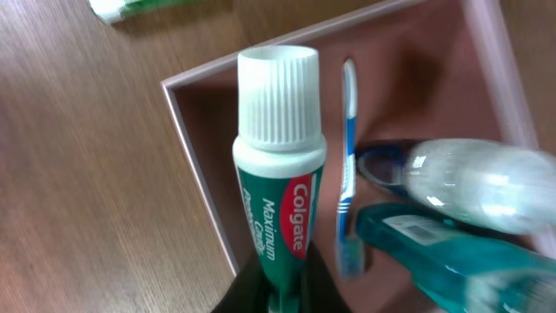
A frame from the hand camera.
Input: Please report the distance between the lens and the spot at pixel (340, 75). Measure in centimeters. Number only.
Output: 24.8
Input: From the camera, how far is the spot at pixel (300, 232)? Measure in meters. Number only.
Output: 0.068
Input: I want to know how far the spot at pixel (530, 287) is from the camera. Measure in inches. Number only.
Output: 4.6
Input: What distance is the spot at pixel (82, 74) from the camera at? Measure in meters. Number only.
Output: 0.236
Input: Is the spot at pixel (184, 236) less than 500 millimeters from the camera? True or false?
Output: true
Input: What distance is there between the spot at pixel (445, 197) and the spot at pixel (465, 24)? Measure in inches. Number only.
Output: 4.4
